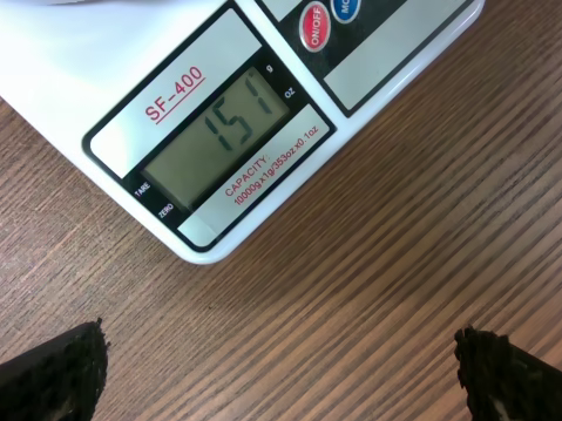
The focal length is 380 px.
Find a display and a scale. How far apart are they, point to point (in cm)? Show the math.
Display: pixel (227, 129), depth ≈ 13.0 cm
Scale: pixel (198, 97), depth ≈ 12.5 cm
Difference across the image ≈ 1.3 cm
Depth difference = 13.0 - 12.5 = 0.5 cm
Total distance = sqrt(difference across the image^2 + depth difference^2) = sqrt(1.3^2 + 0.5^2) = 1.4 cm
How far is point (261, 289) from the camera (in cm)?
16.2
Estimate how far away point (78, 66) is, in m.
0.116
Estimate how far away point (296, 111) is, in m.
0.134
